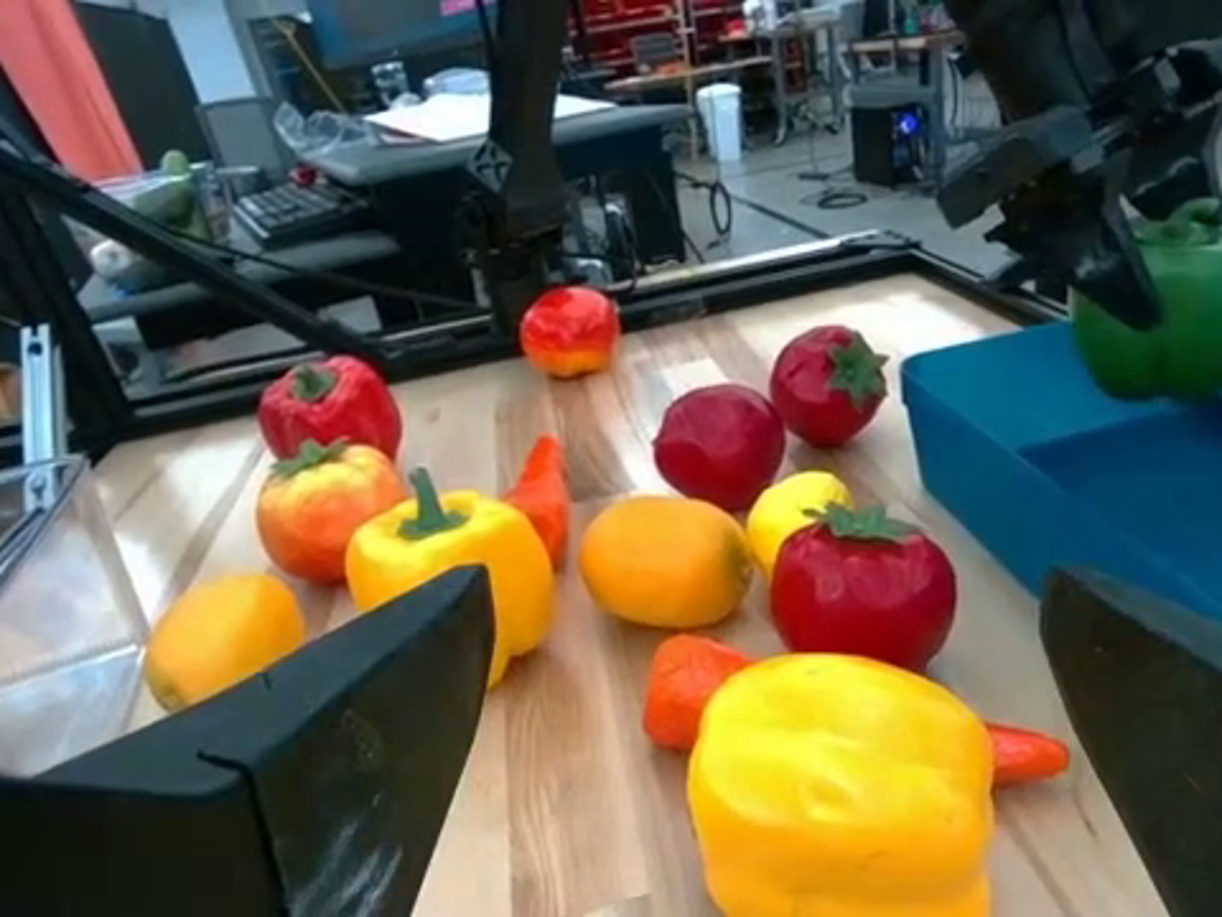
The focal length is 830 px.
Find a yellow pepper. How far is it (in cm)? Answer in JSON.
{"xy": [843, 752], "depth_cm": 20.9}
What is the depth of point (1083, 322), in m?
0.378
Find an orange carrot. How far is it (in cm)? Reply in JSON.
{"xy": [1029, 755], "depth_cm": 26.1}
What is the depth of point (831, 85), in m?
5.061
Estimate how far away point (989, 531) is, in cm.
37.6
